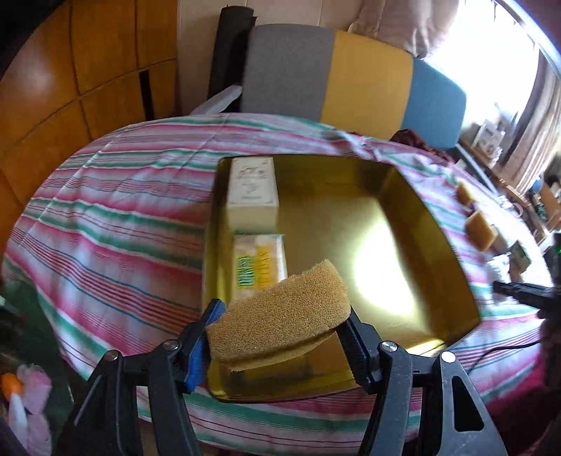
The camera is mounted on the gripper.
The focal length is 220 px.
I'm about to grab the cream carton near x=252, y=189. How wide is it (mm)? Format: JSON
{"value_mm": 53}
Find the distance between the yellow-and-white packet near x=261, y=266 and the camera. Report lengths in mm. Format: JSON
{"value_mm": 200}
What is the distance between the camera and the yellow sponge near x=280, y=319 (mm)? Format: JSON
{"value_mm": 92}
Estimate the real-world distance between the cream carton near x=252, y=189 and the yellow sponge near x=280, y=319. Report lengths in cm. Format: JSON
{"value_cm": 16.5}
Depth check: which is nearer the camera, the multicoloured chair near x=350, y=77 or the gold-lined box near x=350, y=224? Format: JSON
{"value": "gold-lined box"}
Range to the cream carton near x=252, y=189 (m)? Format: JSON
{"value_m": 0.225}
